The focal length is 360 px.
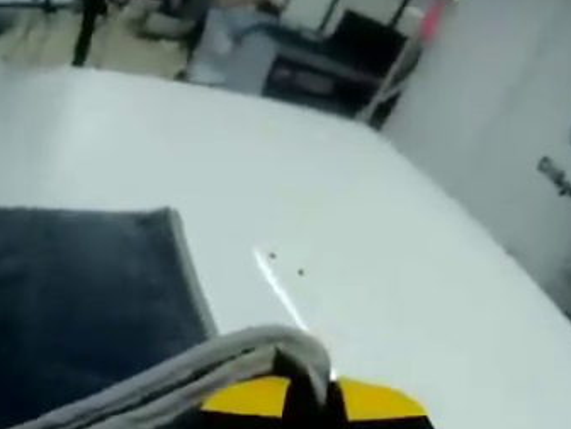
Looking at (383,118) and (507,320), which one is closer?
(507,320)

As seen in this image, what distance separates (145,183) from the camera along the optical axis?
379 millimetres

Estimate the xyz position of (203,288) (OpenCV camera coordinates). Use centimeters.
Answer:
(-7.0, 6.3, 29.8)

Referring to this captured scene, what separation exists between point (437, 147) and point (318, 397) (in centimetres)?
261.7

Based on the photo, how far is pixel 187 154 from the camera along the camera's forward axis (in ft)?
1.535

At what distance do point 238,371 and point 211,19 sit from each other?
2957 mm

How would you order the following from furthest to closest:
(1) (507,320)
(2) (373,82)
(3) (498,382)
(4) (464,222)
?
(2) (373,82)
(4) (464,222)
(1) (507,320)
(3) (498,382)

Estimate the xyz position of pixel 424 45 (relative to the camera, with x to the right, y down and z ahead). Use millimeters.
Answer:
(1017, -1265, 2338)

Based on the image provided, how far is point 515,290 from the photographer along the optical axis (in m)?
0.575

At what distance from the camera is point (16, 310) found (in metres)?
0.185

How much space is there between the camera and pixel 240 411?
8.2cm

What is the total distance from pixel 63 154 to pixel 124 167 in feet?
0.253

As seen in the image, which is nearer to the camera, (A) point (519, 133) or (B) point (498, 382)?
(B) point (498, 382)

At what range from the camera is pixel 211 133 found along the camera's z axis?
0.544m

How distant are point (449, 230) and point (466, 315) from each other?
0.251m

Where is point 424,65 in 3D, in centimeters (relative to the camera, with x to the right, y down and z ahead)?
(102.4, -111.7, 239.9)

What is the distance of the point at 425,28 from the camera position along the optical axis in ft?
7.365

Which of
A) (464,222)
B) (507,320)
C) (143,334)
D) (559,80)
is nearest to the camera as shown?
(143,334)

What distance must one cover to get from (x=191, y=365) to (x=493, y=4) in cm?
282.1

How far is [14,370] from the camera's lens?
15.5cm

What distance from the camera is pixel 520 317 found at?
0.496 meters

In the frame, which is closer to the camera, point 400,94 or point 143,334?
point 143,334

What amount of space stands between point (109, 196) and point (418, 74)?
8.590ft
